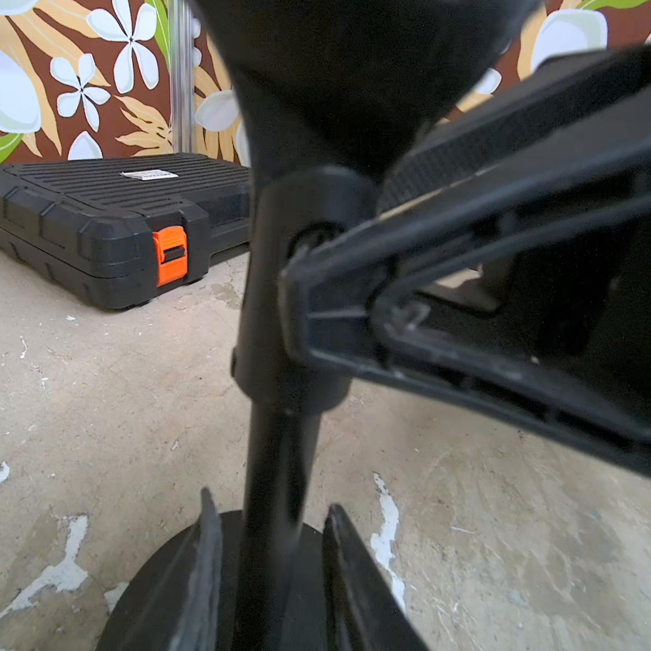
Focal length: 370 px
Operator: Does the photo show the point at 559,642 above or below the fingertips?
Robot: Below.
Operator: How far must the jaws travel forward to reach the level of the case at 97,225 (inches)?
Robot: 9.4 inches.
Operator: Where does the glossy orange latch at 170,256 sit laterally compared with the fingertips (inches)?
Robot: Left by 3.9 inches.
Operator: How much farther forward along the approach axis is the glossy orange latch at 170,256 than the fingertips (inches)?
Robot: 10.7 inches.
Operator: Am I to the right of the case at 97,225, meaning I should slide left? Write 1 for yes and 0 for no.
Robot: 1
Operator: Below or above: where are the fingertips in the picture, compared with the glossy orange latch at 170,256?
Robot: Below.
